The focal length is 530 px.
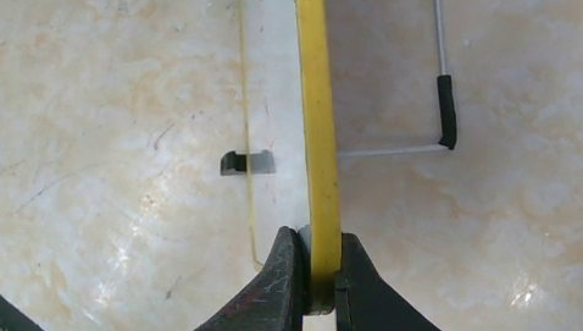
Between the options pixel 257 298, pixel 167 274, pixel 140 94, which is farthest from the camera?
pixel 140 94

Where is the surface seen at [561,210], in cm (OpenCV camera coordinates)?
(17.9, 3.0, 33.3)

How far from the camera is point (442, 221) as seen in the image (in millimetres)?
359

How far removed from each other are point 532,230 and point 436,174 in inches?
2.94

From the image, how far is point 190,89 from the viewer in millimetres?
440

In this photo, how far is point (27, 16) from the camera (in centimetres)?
50.9

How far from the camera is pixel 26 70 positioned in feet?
1.645

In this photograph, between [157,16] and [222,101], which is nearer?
[222,101]

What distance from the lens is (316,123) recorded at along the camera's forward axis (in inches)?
4.33

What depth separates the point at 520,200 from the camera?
343 millimetres

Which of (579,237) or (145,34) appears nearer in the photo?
(579,237)

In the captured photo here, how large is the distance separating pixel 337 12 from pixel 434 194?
0.159 meters

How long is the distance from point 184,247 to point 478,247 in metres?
0.223

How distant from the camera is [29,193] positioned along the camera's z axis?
48.0cm

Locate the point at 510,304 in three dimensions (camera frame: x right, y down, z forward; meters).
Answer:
(0.146, 0.092, 0.337)

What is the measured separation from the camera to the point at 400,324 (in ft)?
0.267

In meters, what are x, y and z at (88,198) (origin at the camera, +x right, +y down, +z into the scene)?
(-0.169, 0.028, 0.459)

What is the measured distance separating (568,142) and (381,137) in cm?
12.8

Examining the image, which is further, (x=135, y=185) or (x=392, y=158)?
(x=135, y=185)

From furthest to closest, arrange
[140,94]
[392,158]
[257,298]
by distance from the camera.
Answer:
1. [140,94]
2. [392,158]
3. [257,298]

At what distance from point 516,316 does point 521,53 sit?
180mm

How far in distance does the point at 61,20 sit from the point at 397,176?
0.336 metres

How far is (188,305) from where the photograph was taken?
41.4 cm
